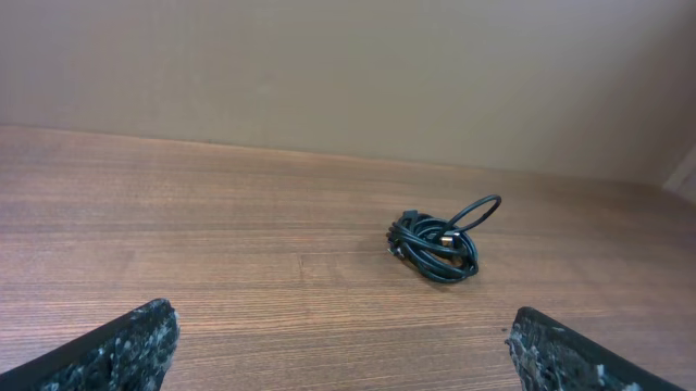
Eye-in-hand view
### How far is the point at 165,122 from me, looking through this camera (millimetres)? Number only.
558

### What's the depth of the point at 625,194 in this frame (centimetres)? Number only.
77.8

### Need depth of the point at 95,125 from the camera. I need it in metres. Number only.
0.538

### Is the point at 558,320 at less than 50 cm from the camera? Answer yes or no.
yes

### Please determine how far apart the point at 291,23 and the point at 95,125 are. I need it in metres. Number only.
0.341

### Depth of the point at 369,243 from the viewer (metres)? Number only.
0.431

